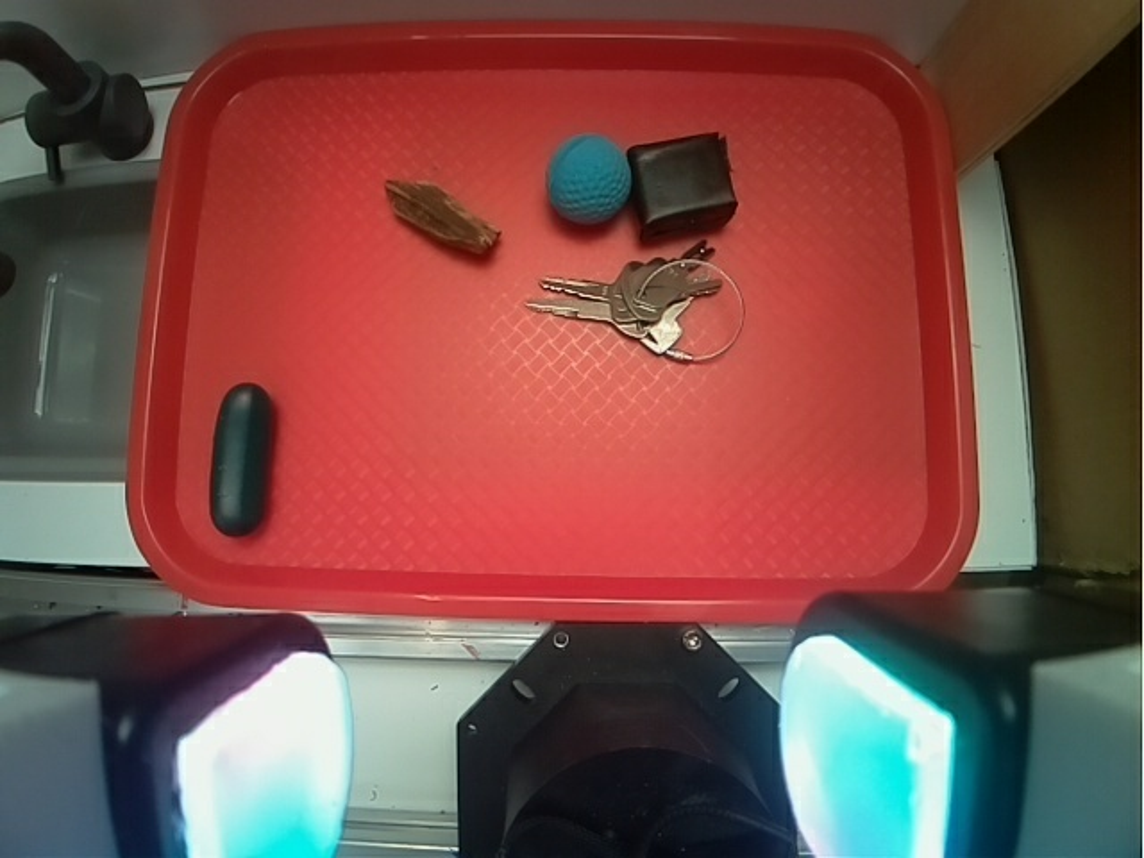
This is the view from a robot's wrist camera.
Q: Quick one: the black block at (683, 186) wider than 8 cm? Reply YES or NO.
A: NO.
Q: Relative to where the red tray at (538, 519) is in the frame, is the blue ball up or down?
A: up
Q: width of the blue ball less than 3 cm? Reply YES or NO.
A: NO.
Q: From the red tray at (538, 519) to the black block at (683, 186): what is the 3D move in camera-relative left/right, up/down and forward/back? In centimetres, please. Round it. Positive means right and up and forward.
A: [+7, +16, -1]
